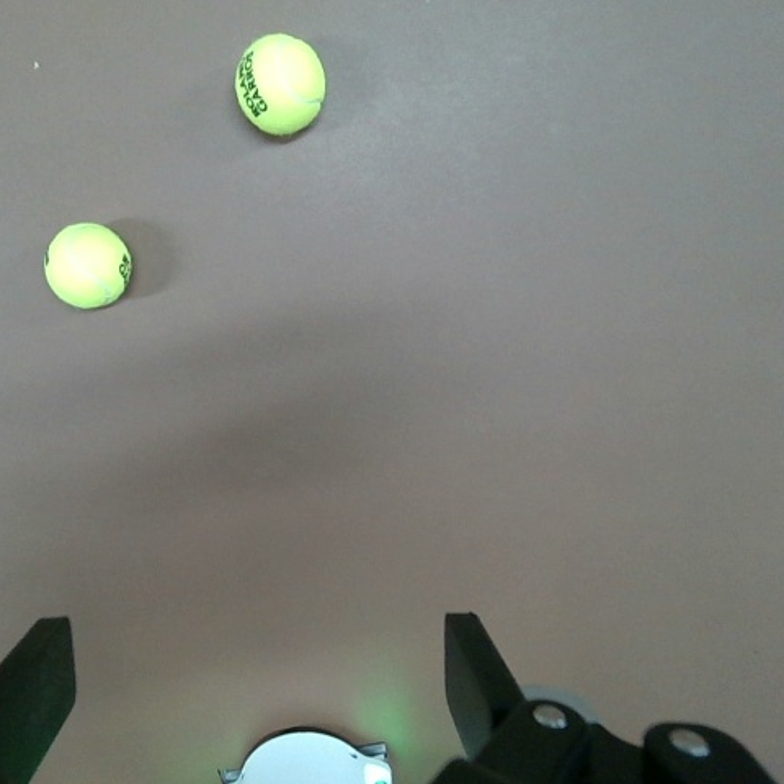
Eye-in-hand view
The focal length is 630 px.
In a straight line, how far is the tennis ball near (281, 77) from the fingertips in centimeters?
approx. 40.5 cm
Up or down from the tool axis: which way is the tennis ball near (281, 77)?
up
